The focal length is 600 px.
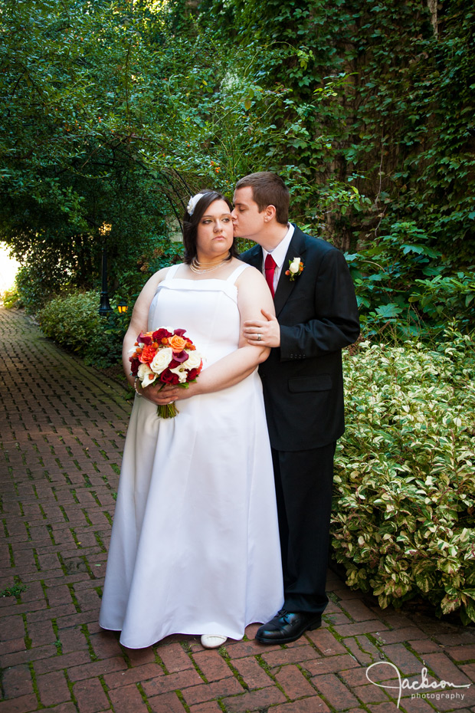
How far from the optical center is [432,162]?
717cm

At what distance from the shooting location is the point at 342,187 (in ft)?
24.1

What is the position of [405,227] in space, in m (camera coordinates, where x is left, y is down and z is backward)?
(-1.91, -1.46, -6.80)

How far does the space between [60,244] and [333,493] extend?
10613mm

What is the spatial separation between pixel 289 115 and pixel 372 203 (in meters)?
1.60

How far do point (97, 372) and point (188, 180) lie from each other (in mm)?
3886

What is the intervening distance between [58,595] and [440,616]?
2.01 m

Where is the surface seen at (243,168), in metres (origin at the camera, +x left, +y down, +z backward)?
(-0.07, -2.37, -7.55)

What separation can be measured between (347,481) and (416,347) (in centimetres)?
219

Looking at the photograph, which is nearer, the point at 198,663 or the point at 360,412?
the point at 198,663

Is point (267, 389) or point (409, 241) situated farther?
point (409, 241)

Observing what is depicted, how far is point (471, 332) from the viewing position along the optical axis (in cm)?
568

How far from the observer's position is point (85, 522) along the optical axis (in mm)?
4227

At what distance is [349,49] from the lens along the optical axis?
25.5ft

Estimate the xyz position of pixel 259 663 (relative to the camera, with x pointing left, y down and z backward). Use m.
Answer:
(-0.10, 1.36, -2.66)

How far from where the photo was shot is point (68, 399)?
26.5ft

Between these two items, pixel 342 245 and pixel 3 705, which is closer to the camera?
pixel 3 705

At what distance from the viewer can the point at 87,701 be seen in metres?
2.41

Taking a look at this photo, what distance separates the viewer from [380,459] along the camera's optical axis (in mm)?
3367

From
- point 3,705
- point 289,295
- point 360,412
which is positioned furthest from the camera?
point 360,412

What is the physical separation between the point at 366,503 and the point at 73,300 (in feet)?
37.3

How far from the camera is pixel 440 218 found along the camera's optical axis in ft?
22.0

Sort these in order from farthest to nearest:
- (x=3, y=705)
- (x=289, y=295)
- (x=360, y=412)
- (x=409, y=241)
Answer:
(x=409, y=241) → (x=360, y=412) → (x=289, y=295) → (x=3, y=705)
